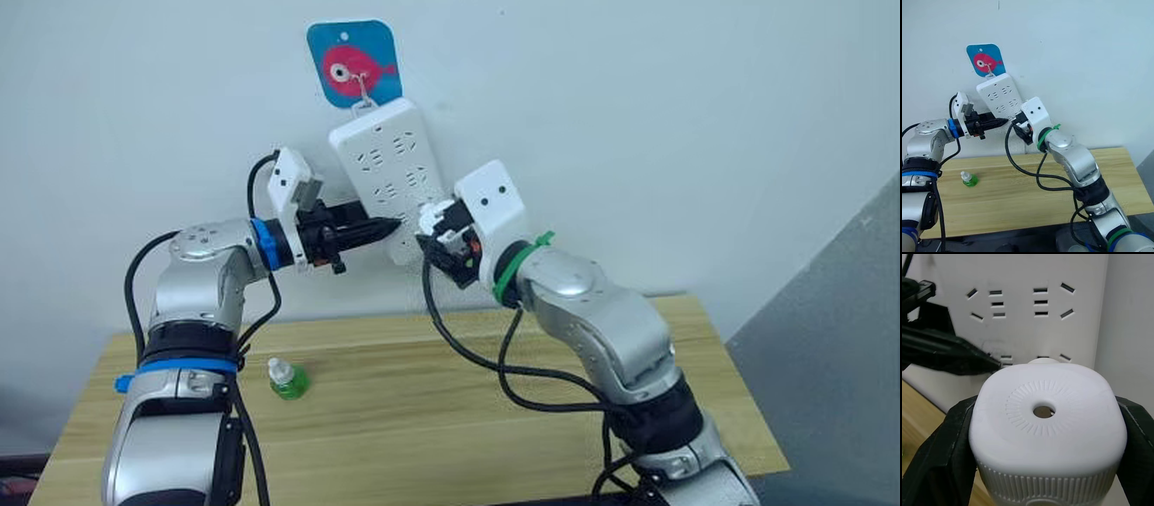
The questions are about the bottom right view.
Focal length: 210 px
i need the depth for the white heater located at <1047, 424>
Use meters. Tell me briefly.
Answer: Around 0.072 m.
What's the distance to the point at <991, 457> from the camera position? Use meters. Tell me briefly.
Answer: About 0.063 m.
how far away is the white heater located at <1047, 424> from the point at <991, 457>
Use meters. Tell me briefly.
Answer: About 0.022 m, straight-line.
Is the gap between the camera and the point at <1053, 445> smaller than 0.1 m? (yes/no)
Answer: Yes
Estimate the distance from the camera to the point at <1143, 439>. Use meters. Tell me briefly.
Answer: I'd say 0.065 m.
